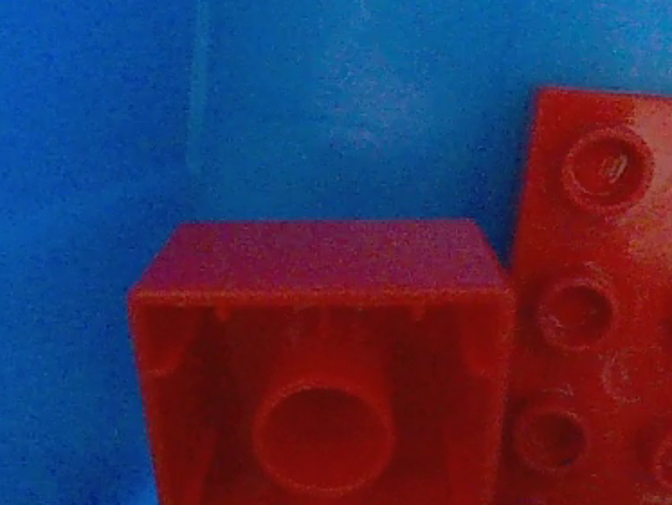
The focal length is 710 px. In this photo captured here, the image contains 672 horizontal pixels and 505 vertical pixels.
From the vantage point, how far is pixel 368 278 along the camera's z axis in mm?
64

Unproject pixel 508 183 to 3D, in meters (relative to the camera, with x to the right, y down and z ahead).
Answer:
(0.024, -0.009, 0.100)

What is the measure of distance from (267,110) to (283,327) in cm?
4.6

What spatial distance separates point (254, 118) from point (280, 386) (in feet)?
0.174

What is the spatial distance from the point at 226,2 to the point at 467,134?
0.124 feet

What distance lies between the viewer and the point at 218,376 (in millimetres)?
69

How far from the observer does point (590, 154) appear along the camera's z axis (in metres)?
0.084

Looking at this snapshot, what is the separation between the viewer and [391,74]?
10.0 centimetres

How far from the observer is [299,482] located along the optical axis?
0.063 meters

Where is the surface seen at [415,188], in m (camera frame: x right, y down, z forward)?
(0.011, -0.009, 0.103)

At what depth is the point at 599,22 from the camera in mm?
93

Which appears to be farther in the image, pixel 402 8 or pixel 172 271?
pixel 402 8

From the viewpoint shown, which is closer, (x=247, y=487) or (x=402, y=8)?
(x=247, y=487)

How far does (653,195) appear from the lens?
84mm

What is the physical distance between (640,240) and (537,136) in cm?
1.7

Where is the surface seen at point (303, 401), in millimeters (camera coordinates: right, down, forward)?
(-3, 14, 68)

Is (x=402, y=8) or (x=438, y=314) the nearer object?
(x=438, y=314)

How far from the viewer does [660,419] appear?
8.8 cm

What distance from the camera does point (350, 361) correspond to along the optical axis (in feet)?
0.209

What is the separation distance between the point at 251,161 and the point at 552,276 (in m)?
0.046

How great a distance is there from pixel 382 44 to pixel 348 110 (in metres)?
0.010
